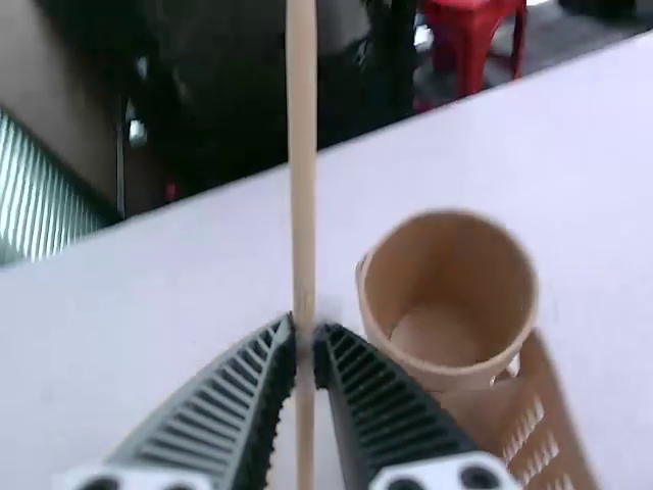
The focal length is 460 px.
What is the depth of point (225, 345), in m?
0.409
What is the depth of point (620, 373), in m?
0.330
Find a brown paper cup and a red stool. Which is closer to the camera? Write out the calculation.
Brown paper cup: at (447, 285), depth ≈ 25.4 cm
Red stool: at (467, 25), depth ≈ 120.9 cm
Depths: 25.4 < 120.9
Closer to the camera: brown paper cup
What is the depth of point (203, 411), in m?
0.093
